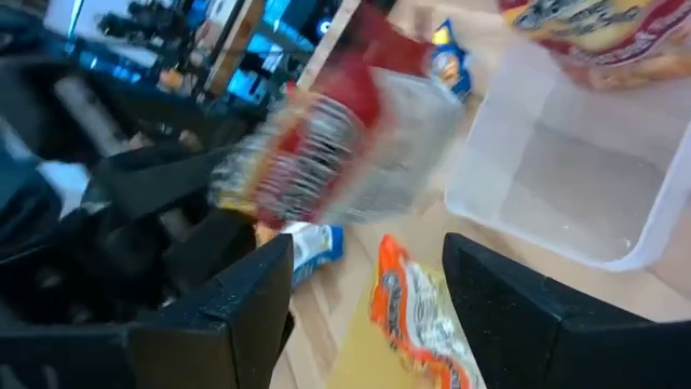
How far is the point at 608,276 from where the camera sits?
0.229 m

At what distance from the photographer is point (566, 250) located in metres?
0.254

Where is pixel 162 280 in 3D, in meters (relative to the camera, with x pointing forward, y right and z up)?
(0.168, -0.087, -0.041)

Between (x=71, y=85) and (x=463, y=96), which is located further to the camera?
(x=463, y=96)

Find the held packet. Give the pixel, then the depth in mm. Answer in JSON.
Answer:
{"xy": [323, 141], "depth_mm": 112}

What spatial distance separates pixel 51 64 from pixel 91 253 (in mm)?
88

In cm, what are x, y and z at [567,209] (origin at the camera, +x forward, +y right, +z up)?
(26.2, 16.7, -1.1)

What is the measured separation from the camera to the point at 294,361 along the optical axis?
0.465 m

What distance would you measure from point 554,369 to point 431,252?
292 mm

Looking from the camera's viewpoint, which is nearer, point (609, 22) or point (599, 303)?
point (599, 303)

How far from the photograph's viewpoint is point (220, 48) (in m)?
1.424

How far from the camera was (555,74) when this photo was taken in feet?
0.993

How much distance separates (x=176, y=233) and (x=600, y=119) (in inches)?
11.83

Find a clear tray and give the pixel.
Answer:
(561, 185)

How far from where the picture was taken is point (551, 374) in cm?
6.3

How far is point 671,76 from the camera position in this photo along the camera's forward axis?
8.34 inches

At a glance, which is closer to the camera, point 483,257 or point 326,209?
point 483,257

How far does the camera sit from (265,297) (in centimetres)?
7.2

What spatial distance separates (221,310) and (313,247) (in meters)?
0.392
